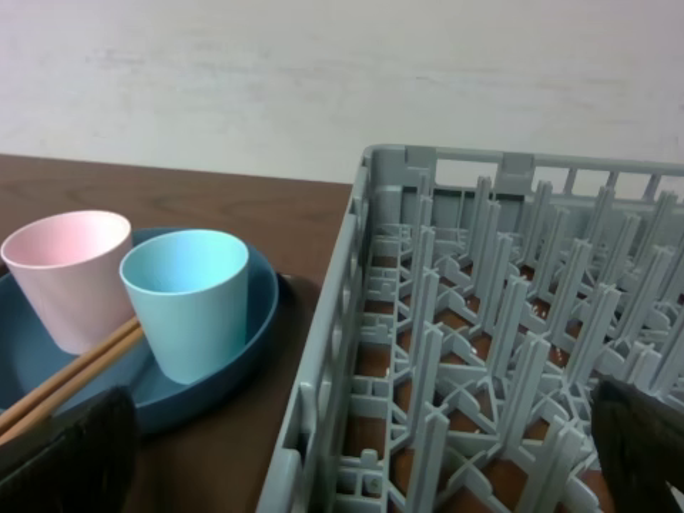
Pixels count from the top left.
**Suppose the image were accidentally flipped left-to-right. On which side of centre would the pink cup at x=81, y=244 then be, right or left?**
Right

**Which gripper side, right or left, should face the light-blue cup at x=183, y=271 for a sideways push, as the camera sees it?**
Left

